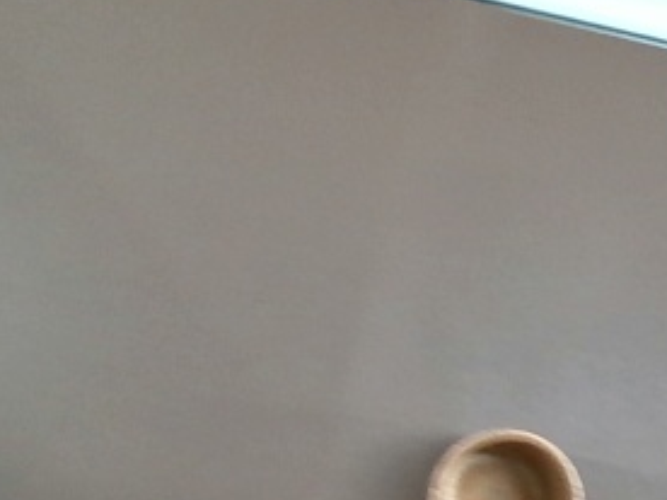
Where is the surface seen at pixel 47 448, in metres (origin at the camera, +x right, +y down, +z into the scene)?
(-0.185, 0.132, 0.644)

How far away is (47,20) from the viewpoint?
709mm

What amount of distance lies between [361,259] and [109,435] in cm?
20.2

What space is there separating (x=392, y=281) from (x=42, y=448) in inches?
10.00

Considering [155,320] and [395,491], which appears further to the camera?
[155,320]

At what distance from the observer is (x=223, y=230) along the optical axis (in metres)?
0.660

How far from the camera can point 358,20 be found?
0.680 meters

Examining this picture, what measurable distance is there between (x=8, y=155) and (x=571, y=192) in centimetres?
38.3

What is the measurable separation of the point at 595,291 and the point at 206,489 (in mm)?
290

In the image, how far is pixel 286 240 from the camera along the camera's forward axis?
0.653 meters

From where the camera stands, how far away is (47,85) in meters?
0.698

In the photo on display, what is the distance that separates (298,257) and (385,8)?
0.611ft

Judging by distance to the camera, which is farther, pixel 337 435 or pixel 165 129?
pixel 165 129

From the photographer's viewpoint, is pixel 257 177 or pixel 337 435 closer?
pixel 337 435

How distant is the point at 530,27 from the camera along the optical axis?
0.663 metres

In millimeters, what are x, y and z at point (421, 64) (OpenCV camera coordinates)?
(63, -128, 668)

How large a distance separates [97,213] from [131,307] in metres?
0.069

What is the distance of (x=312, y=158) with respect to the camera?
26.11 inches

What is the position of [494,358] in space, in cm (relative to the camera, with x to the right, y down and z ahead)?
(10.8, 7.3, 61.7)

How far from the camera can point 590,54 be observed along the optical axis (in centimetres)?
65.3

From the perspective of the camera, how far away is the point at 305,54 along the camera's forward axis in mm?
680
